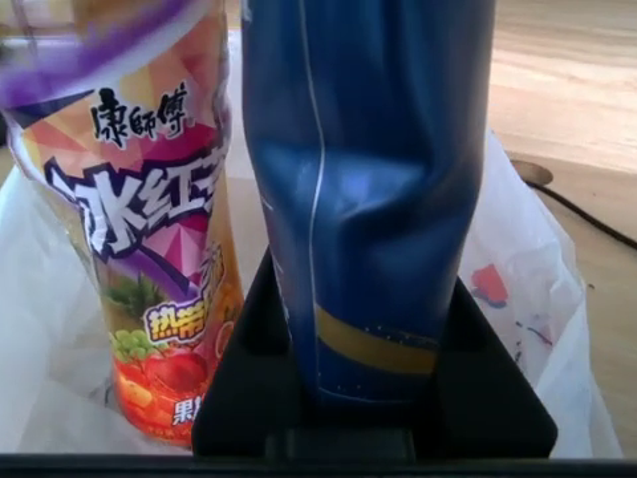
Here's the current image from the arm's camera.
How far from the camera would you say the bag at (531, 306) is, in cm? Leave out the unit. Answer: 20.3
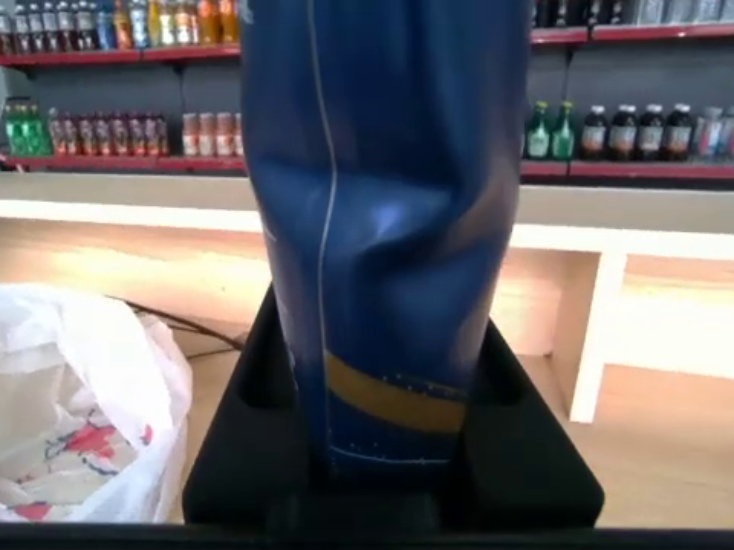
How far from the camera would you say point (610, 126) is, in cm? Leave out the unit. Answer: 164.8
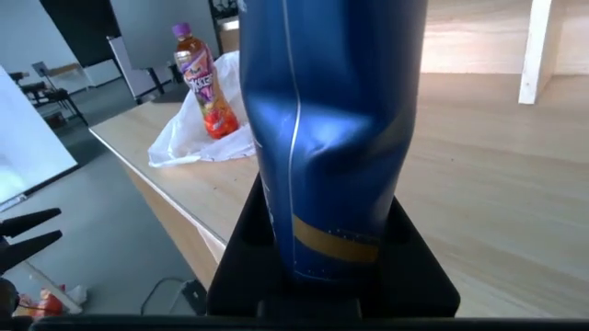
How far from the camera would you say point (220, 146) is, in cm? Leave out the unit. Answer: 51.1
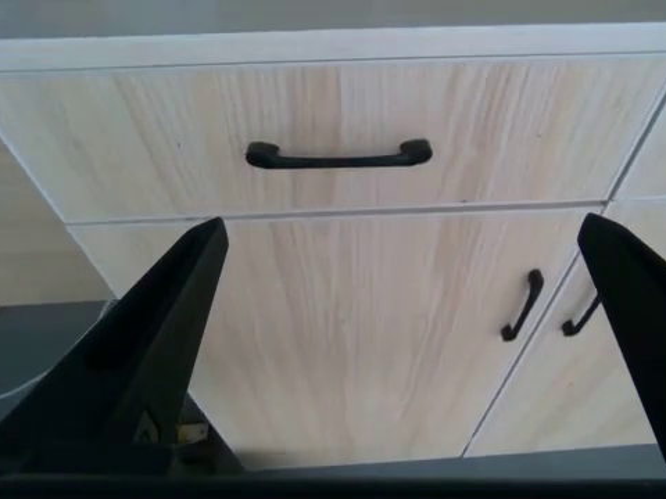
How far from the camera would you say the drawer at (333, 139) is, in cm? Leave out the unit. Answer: 34.1
